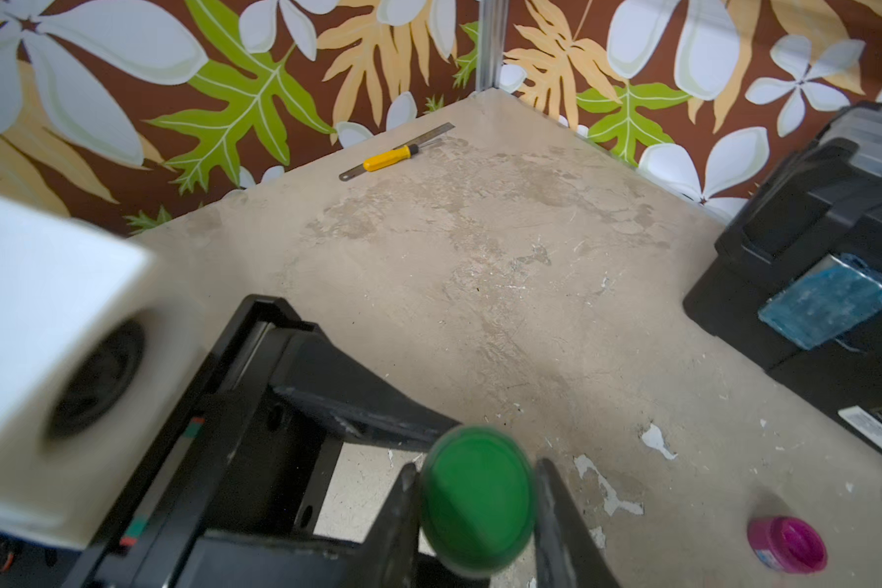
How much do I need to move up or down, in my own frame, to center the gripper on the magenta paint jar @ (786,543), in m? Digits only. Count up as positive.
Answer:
-0.175
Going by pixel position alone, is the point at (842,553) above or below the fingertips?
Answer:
below
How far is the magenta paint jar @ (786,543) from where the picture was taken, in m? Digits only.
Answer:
0.243
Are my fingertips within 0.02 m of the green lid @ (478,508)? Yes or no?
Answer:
yes
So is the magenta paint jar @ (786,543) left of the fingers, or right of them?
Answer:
right
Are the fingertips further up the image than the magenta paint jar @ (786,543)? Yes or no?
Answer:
yes
